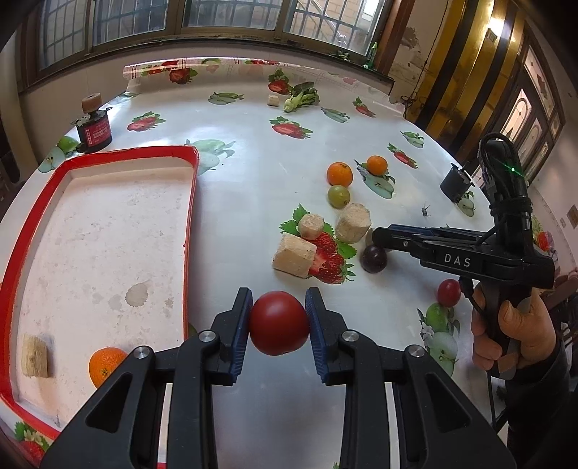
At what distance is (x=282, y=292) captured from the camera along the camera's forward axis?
116 mm

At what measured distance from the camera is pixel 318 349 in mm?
82

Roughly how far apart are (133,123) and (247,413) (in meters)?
0.46

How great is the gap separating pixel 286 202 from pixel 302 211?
2.1 centimetres

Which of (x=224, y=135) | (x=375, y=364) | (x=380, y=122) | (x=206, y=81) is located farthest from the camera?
(x=380, y=122)

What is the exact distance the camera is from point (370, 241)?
224mm

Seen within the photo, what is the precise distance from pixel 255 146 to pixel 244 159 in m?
0.04

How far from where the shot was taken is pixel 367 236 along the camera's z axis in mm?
234

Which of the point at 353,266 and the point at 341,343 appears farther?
the point at 353,266

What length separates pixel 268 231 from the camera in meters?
0.22

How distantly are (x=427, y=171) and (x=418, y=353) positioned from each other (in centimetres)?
50.6

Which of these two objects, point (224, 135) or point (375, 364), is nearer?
point (375, 364)

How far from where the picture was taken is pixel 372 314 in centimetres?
18.2

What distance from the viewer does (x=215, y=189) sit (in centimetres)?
23.8

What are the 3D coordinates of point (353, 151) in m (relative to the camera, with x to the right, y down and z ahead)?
(0.136, -0.154, 0.365)

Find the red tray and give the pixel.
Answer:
(190, 224)

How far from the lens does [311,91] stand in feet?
1.53

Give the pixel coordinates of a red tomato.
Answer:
[279,324]

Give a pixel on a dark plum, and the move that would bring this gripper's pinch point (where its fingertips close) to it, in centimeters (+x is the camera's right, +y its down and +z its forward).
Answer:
[375,258], offset (9.5, -1.4, 7.1)

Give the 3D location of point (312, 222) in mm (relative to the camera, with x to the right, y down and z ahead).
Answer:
(33, -13, 210)

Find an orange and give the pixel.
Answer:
(105, 364)
